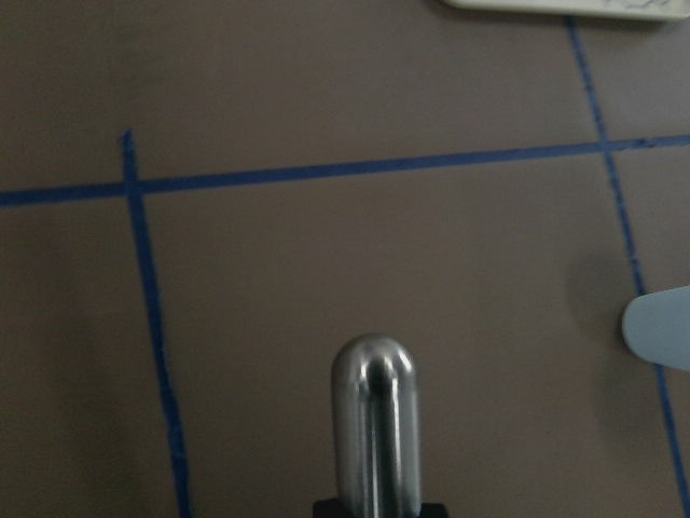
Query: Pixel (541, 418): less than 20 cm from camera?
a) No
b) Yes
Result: a
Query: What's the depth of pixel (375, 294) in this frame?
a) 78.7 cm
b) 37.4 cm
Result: b
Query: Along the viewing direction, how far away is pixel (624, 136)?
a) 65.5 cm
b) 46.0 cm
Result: b
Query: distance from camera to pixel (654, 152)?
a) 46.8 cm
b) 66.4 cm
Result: a
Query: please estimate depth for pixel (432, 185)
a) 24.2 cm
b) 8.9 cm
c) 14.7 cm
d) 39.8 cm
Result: d
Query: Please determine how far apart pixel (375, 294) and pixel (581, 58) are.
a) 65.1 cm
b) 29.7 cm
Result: b
